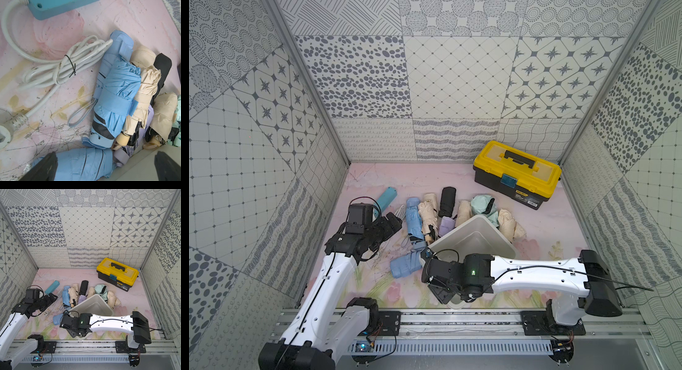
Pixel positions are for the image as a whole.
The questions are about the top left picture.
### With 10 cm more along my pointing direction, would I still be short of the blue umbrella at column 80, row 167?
no

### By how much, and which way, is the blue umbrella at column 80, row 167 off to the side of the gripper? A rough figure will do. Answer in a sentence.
With respect to the gripper tips, the lateral displacement of the blue umbrella at column 80, row 167 is 5 cm to the left.

